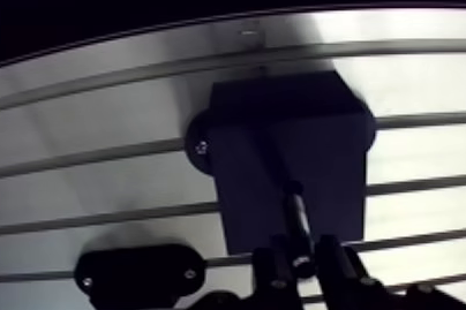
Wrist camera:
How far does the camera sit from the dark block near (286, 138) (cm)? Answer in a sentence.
The camera is separated from the dark block near (286, 138) by 19.8 centimetres.
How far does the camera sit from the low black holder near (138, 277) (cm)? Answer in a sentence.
The camera is separated from the low black holder near (138, 277) by 32.2 centimetres.
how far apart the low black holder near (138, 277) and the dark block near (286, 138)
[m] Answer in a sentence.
The Euclidean distance from the low black holder near (138, 277) to the dark block near (286, 138) measures 0.175 metres.
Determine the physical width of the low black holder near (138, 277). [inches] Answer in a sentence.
The estimated width of the low black holder near (138, 277) is 1.9 inches.
